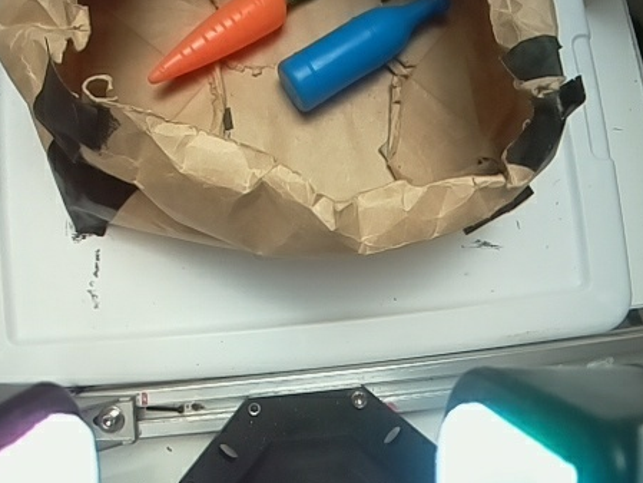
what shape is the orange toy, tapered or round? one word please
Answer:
tapered
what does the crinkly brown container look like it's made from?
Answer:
brown paper
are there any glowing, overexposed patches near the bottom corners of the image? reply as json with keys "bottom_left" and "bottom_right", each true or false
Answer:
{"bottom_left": true, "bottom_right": true}
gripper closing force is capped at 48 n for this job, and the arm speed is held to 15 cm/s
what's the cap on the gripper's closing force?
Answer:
48 n
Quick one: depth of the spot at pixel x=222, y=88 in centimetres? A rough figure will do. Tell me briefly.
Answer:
Roughly 29 centimetres from the viewpoint.
